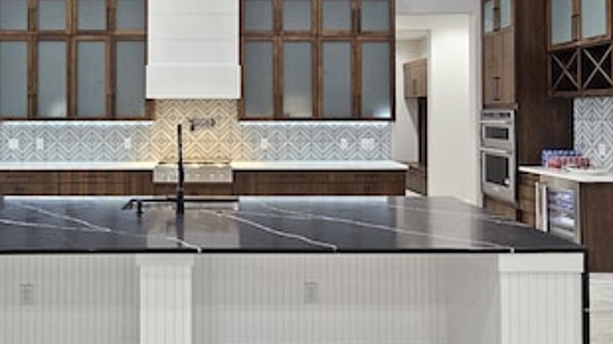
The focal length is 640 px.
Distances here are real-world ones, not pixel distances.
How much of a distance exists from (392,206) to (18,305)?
1947 mm

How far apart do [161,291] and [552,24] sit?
469 cm

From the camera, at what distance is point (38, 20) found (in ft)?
18.6

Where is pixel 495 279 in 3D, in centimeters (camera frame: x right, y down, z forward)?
(73, 41, 268)

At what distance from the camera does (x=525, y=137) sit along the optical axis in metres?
6.08

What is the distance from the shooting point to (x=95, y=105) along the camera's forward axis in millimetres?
5812

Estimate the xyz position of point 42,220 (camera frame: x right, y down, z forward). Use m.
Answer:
(-1.21, 0.22, 2.82)

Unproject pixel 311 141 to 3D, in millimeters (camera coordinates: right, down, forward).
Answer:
(31, -319, 6451)

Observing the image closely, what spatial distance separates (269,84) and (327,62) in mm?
588

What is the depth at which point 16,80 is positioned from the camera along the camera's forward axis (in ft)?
18.7

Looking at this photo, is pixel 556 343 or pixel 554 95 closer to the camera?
pixel 556 343

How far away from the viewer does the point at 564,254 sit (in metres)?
2.63

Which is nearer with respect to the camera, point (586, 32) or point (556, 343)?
point (556, 343)

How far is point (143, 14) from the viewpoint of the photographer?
19.0 ft

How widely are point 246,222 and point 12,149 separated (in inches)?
162

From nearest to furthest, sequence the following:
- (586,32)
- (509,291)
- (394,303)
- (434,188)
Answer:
(509,291) < (394,303) < (586,32) < (434,188)

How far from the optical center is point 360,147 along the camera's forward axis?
21.4ft

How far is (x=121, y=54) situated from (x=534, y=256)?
4.37m

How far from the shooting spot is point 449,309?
3.28m

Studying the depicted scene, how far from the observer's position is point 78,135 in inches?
243

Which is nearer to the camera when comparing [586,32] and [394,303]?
[394,303]

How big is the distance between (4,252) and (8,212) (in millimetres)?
825

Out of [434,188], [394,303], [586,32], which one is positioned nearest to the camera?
[394,303]
